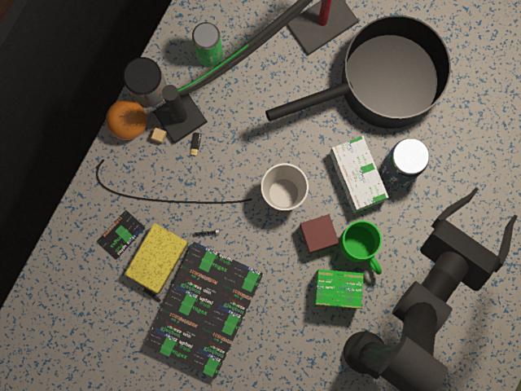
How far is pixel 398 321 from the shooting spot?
183.5 cm

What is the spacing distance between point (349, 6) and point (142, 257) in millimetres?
654

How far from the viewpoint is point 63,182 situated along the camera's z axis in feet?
8.335

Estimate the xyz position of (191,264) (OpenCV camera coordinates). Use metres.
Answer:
(-0.133, 0.133, 1.824)

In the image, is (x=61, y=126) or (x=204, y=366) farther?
(x=61, y=126)

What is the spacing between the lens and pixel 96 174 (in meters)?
1.870

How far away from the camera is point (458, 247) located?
1466mm

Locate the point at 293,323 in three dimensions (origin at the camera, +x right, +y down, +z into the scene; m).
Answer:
(0.064, 0.249, 1.835)

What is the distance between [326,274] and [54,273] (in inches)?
20.90

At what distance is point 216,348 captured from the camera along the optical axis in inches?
71.02

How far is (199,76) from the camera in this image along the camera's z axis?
1898 millimetres

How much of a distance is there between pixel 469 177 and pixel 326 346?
43.5 centimetres

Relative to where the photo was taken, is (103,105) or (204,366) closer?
(204,366)

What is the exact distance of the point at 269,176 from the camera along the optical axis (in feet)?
5.900

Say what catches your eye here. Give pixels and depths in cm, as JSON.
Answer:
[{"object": "card", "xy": [120, 235], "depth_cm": 185.7}, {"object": "can", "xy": [207, 44], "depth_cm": 176.8}]

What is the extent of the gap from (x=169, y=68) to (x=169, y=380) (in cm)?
61.7

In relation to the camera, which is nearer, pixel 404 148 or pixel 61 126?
pixel 404 148

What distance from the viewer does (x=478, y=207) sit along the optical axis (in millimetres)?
1863
